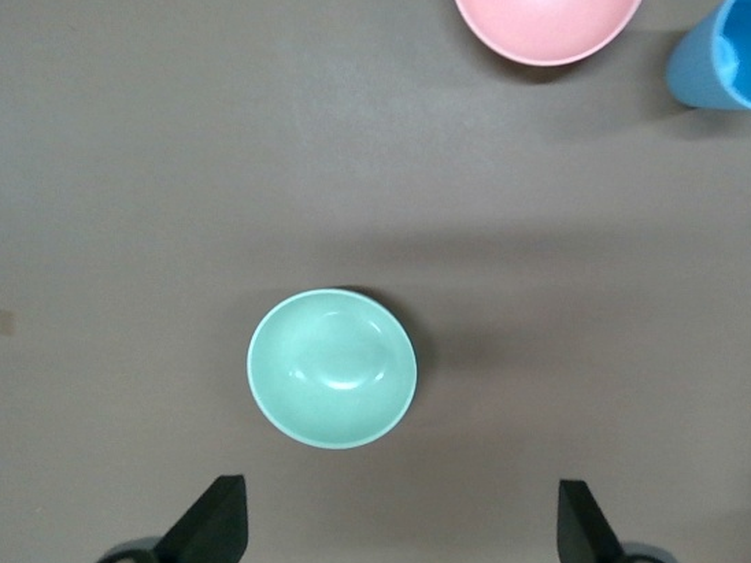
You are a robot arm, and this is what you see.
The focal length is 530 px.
lateral offset of the green bowl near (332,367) from the gripper fingers? Approximately 8.4 centimetres left.
distance from camera to the green bowl? The camera is 47.3 centimetres from the green bowl.
